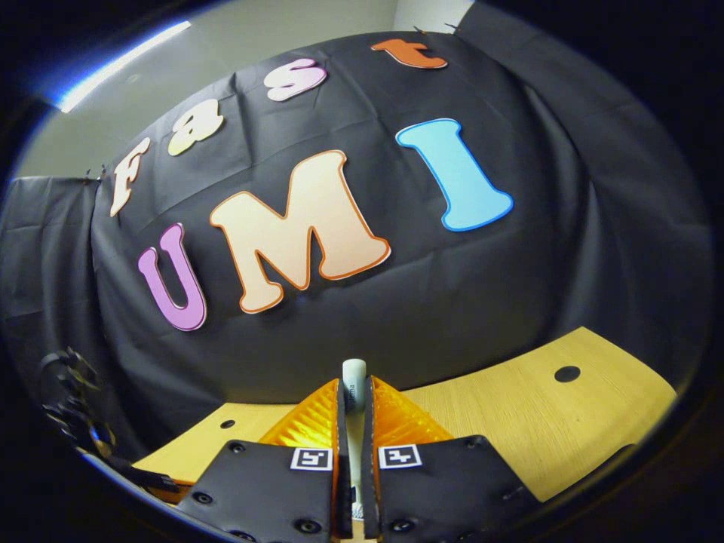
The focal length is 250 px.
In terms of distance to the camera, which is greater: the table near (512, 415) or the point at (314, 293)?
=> point at (314, 293)
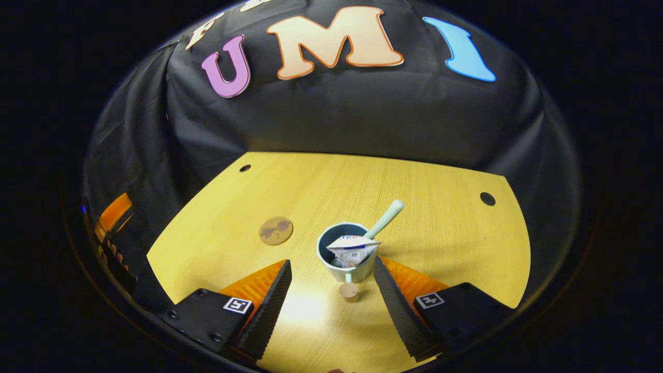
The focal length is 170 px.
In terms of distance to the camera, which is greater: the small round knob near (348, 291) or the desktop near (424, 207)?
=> desktop
